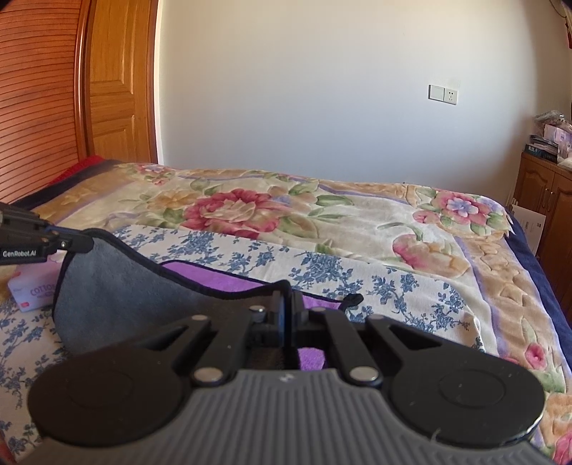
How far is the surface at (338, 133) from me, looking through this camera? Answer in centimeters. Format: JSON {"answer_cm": 142.4}
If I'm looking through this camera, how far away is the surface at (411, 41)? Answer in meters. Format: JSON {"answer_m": 1.045}
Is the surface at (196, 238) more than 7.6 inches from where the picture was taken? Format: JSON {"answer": true}
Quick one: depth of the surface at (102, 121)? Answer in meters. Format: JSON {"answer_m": 1.227}
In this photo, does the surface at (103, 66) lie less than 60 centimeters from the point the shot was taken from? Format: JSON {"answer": false}
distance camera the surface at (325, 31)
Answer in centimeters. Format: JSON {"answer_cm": 116.2}
